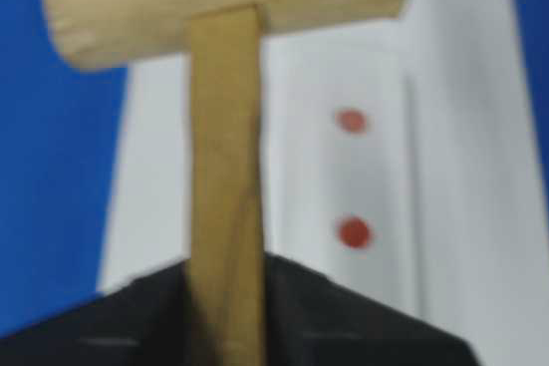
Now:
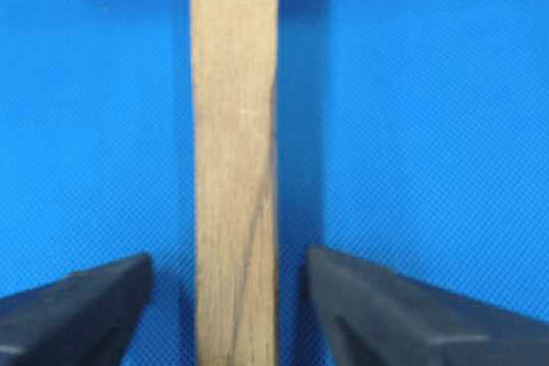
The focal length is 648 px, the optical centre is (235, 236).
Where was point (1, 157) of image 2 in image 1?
out of view
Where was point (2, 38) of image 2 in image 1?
out of view
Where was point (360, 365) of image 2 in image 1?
on the gripper
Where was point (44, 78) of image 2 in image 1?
out of view
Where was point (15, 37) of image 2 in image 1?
out of view
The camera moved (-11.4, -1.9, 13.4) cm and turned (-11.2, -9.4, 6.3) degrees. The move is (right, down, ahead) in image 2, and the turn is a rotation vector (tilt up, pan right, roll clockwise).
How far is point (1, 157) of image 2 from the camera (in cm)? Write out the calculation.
Same point in image 1: out of view, so can't triangulate
Depth ≈ 16.3 cm
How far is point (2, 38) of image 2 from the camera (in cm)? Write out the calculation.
Same point in image 1: out of view, so can't triangulate
Depth ≈ 17.2 cm
